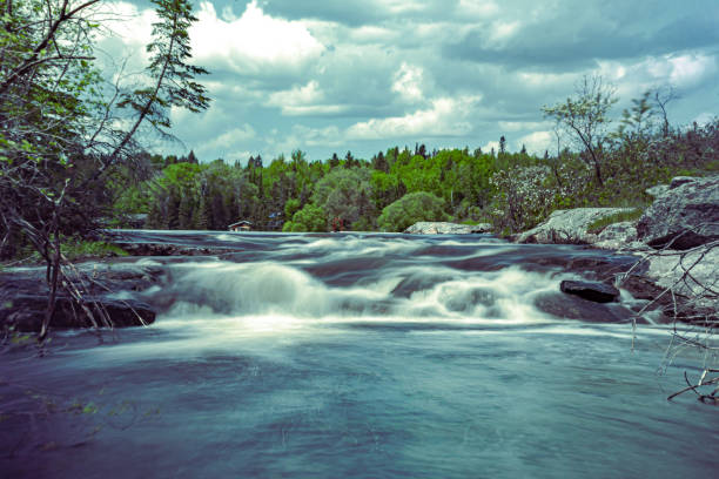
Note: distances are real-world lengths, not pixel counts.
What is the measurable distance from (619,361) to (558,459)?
3540 millimetres

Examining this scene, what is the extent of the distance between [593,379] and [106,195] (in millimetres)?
8399

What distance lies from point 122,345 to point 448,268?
8223mm

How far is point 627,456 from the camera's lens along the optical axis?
11.6 ft

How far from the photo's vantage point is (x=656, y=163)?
2119cm

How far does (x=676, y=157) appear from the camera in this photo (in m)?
20.7

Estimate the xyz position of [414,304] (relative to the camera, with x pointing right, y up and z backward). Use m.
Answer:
(1.19, -1.42, -10.51)

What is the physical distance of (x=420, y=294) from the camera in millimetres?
10945

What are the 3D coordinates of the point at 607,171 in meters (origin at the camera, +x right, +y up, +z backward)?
(11.92, 3.24, -23.20)

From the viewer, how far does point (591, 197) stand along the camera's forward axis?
72.9 ft

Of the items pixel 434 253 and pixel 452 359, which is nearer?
pixel 452 359

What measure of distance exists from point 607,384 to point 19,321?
779 cm

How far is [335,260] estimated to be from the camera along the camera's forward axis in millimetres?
14250

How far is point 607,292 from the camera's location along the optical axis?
31.4 ft

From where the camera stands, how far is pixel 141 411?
14.2ft

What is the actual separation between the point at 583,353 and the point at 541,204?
17.7 meters

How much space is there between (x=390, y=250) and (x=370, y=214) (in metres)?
62.4

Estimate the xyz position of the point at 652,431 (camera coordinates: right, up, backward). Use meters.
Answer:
(2.43, -1.59, -4.00)

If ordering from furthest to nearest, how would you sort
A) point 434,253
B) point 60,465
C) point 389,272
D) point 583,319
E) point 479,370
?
point 434,253 → point 389,272 → point 583,319 → point 479,370 → point 60,465

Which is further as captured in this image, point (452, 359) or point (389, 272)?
point (389, 272)

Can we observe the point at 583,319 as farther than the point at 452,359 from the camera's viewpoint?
Yes

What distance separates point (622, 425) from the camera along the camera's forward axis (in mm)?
4113

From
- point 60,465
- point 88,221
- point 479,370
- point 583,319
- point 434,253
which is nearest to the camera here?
point 60,465
